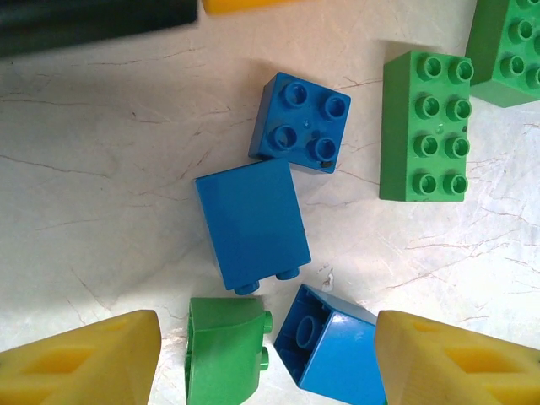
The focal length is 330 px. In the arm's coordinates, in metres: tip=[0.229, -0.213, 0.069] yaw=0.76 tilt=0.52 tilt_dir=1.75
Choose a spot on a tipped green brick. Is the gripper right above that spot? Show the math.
Tipped green brick: at (224, 349)
Where the gripper would land: (247, 302)
Error right in the picture ≈ -0.008 m
Error up in the picture ≈ -0.016 m
Picture right, in the arm's axes = (cos(yaw), sin(yaw)) = (cos(0.76), sin(0.76)) = (0.725, 0.689)
Picture up, in the arm's axes = (-sin(yaw), cos(yaw)) = (-0.689, 0.725)
Move = error right * picture right + error up * picture up = -0.008 * (0.725, 0.689) + (-0.016) * (-0.689, 0.725) = (0.005, -0.017) m
Target = tip + move = (0.229, -0.213) + (0.005, -0.017) = (0.234, -0.230) m
Length of the move = sqrt(0.005^2 + (-0.017)^2) = 0.018 m
Lined up (within 0.02 m)? 0.018 < 0.02, so yes
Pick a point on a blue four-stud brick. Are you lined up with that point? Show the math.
Blue four-stud brick: at (301, 123)
Where the gripper would land: (247, 302)
Error right in the picture ≈ 0.023 m
Error up in the picture ≈ 0.065 m
Picture right, in the arm's axes = (cos(yaw), sin(yaw)) = (cos(0.76), sin(0.76)) = (0.725, 0.689)
Picture up, in the arm's axes = (-sin(yaw), cos(yaw)) = (-0.689, 0.725)
Move = error right * picture right + error up * picture up = 0.023 * (0.725, 0.689) + 0.065 * (-0.689, 0.725) = (-0.028, 0.063) m
Target = tip + move = (0.229, -0.213) + (-0.028, 0.063) = (0.201, -0.150) m
Length of the move = sqrt((-0.028)^2 + 0.063^2) = 0.069 m
Lined up (within 0.02 m)? 0.069 >= 0.02, so no
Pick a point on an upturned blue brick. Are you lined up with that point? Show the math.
Upturned blue brick: at (334, 346)
Where the gripper would land: (247, 302)
Error right in the picture ≈ 0.032 m
Error up in the picture ≈ -0.018 m
Picture right, in the arm's axes = (cos(yaw), sin(yaw)) = (cos(0.76), sin(0.76)) = (0.725, 0.689)
Picture up, in the arm's axes = (-sin(yaw), cos(yaw)) = (-0.689, 0.725)
Move = error right * picture right + error up * picture up = 0.032 * (0.725, 0.689) + (-0.018) * (-0.689, 0.725) = (0.036, 0.009) m
Target = tip + move = (0.229, -0.213) + (0.036, 0.009) = (0.265, -0.204) m
Length of the move = sqrt(0.036^2 + 0.009^2) = 0.037 m
Lined up (within 0.02 m)? 0.037 >= 0.02, so no
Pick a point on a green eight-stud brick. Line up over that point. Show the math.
Green eight-stud brick: at (426, 125)
Where the gripper would land: (247, 302)
Error right in the picture ≈ 0.080 m
Error up in the picture ≈ 0.067 m
Picture right, in the arm's axes = (cos(yaw), sin(yaw)) = (cos(0.76), sin(0.76)) = (0.725, 0.689)
Picture up, in the arm's axes = (-sin(yaw), cos(yaw)) = (-0.689, 0.725)
Move = error right * picture right + error up * picture up = 0.080 * (0.725, 0.689) + 0.067 * (-0.689, 0.725) = (0.012, 0.104) m
Target = tip + move = (0.229, -0.213) + (0.012, 0.104) = (0.241, -0.109) m
Length of the move = sqrt(0.012^2 + 0.104^2) = 0.105 m
Lined up before moving (within 0.02 m)? 0.105 >= 0.02, so no
